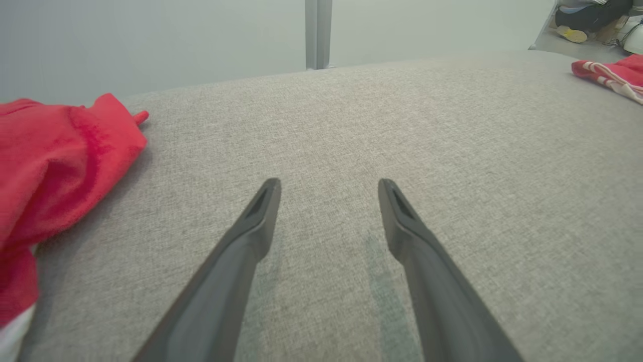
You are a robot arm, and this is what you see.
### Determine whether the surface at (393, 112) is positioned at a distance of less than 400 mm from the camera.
yes

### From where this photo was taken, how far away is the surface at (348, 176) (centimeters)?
15.0 cm

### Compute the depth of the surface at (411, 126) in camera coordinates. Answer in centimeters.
19.3 cm

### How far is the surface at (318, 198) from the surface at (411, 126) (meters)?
0.105 m

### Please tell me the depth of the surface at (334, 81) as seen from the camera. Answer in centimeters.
25.0 cm

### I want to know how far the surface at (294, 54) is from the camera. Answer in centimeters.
56.7 cm

